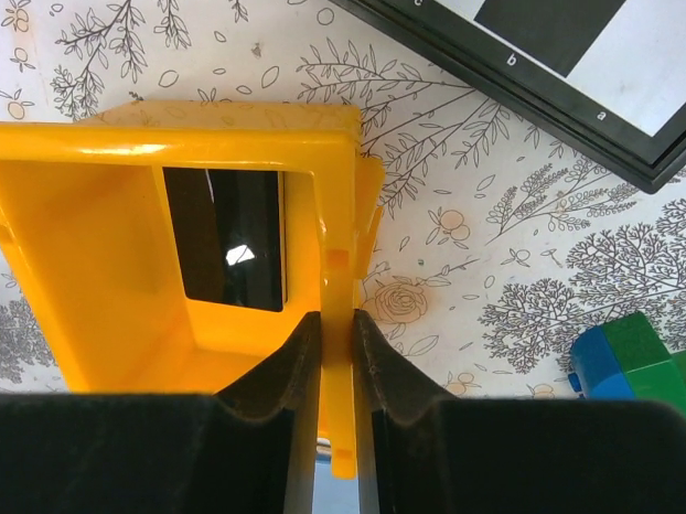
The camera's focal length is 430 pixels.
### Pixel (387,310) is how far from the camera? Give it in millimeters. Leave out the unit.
225

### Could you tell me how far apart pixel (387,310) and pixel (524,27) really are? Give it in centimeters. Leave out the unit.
13.9

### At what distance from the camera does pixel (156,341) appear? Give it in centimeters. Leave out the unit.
22.2

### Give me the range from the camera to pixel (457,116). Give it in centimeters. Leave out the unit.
17.1

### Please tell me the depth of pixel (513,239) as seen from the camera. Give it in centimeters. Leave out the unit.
19.3

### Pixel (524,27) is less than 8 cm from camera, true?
nope

